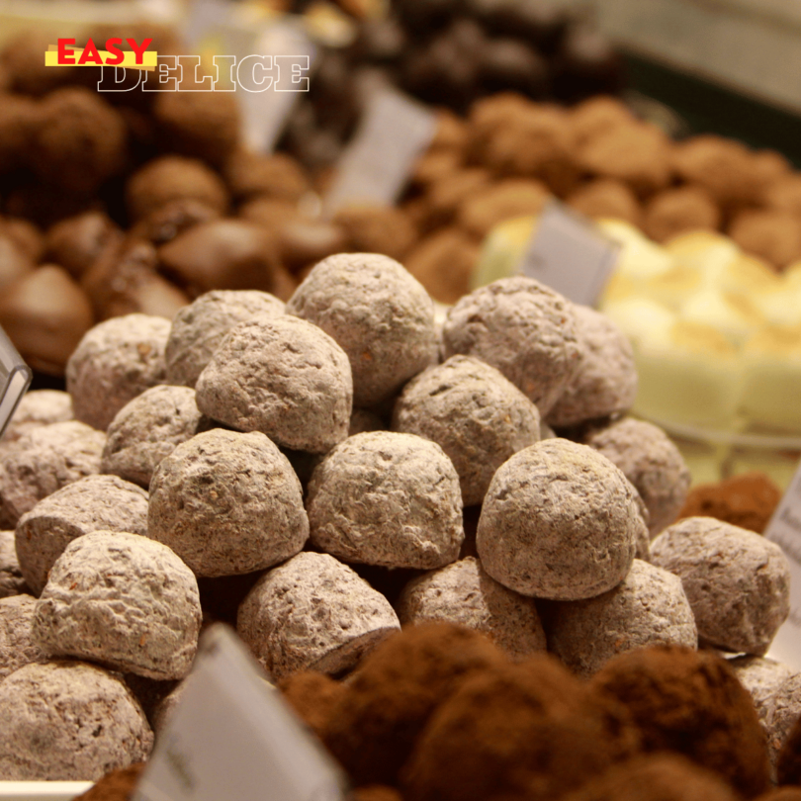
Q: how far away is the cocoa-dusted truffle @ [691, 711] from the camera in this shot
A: 212 millimeters
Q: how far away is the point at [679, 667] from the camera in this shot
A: 215 millimeters
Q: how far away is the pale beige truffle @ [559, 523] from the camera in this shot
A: 252 millimeters
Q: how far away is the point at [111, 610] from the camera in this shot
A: 240 millimeters
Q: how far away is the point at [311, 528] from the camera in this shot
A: 268 millimeters
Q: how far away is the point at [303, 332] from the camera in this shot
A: 270 millimeters
